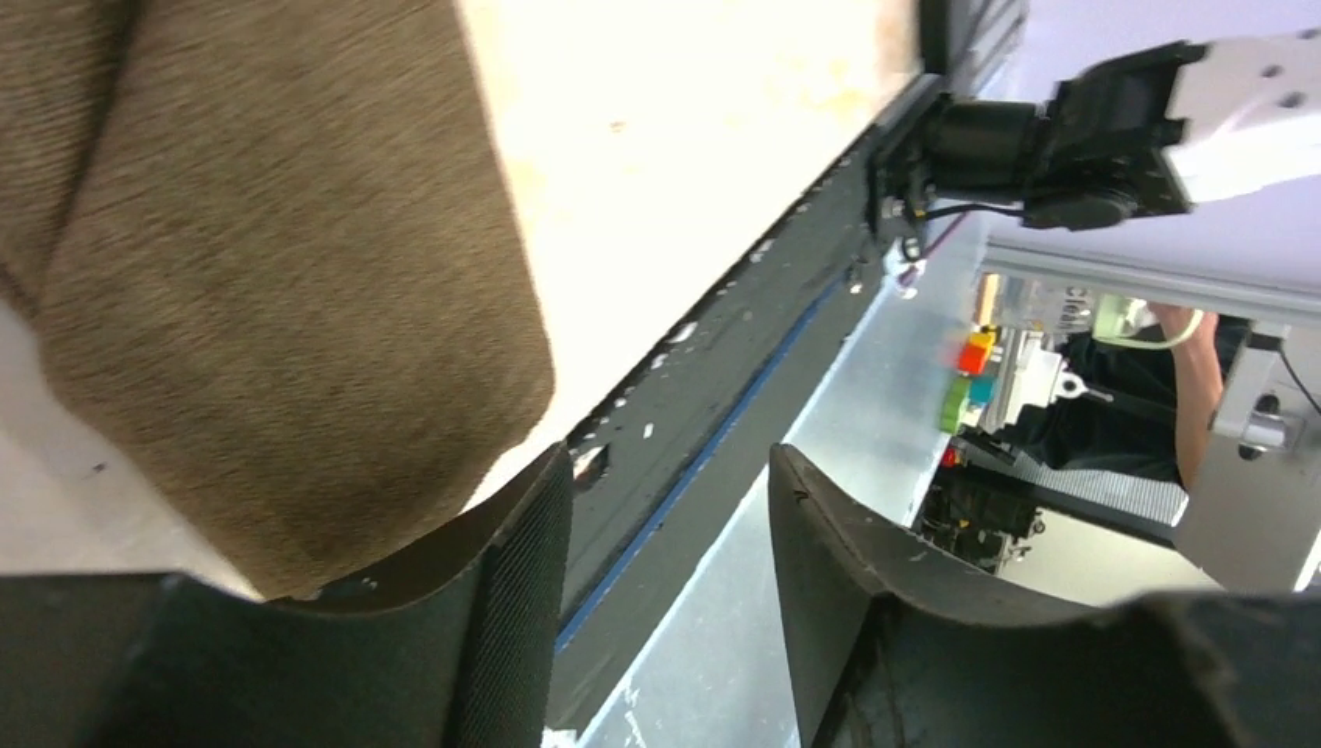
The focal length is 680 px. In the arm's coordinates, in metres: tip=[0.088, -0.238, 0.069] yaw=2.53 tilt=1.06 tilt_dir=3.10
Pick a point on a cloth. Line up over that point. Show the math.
Cloth: pixel (268, 284)
Spot straight below the gripper: (488, 401)
Offset right in the picture ≈ -0.063 m
Offset up in the picture ≈ 0.050 m
Picture right, in the arm's axes = (cos(yaw), sin(yaw)) = (cos(2.53), sin(2.53)) = (-0.819, 0.574)
Picture up, in the arm's axes = (-sin(yaw), cos(yaw)) = (-0.574, -0.819)
Move = offset right × picture right + offset up × picture up = -0.063 × (-0.819, 0.574) + 0.050 × (-0.574, -0.819) = (0.023, -0.077) m
New position = tip + move = (0.088, -0.238) + (0.023, -0.077) = (0.111, -0.315) m
Length of the move = √(0.023² + (-0.077)²) = 0.080 m
Lined up before moving (within 0.02 m)? 0.080 ≥ 0.02, so no
